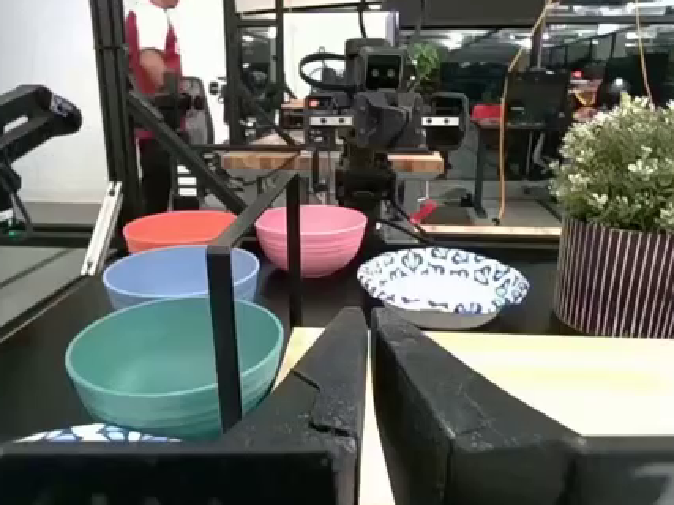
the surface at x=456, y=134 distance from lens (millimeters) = 612
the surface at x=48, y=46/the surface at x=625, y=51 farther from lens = surface at x=625, y=51
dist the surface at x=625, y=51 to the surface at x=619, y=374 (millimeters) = 4701
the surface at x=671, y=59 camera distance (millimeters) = 4155
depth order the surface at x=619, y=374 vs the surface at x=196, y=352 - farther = surface at x=196, y=352
